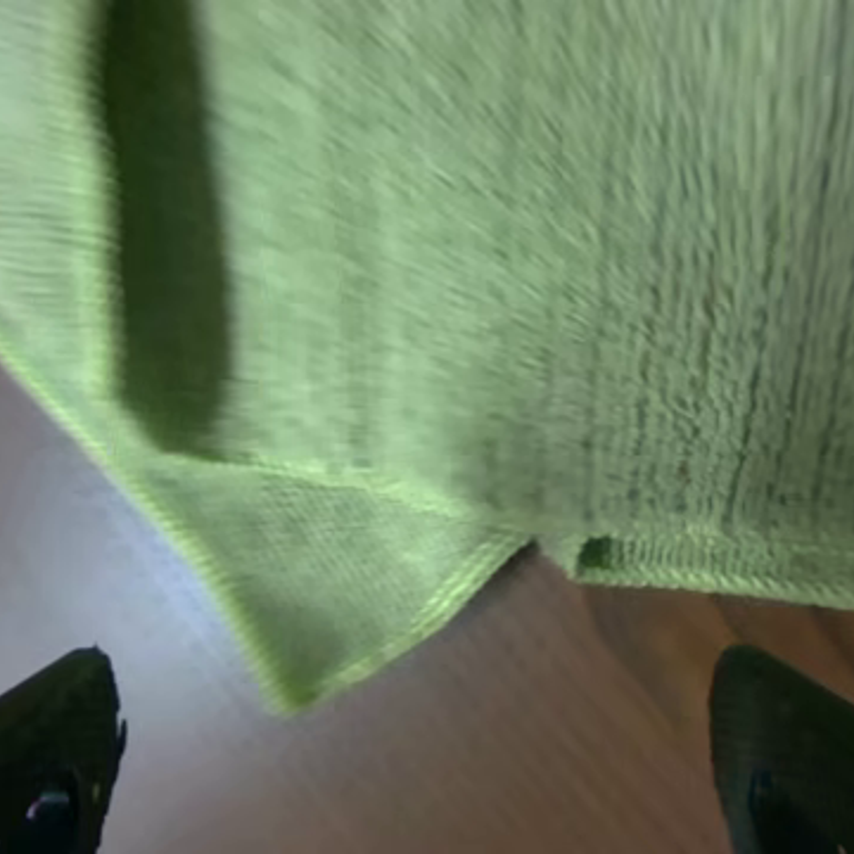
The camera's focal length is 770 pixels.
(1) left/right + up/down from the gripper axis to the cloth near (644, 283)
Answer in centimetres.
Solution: 4.4 centimetres to the right, 3.5 centimetres up.
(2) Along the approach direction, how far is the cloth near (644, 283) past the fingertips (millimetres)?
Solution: About 70 millimetres.
